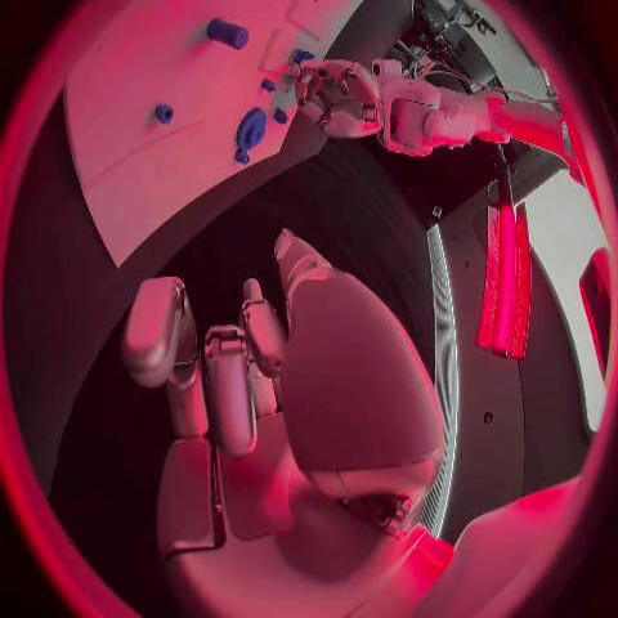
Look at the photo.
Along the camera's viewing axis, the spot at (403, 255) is 147.9 cm out.
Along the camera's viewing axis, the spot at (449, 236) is 183.0 cm out.
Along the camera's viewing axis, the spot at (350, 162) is 146.0 cm out.
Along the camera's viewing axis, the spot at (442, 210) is 202.3 cm out.
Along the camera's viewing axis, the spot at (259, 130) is 22.0 cm out.
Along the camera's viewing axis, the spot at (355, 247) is 109.1 cm out.
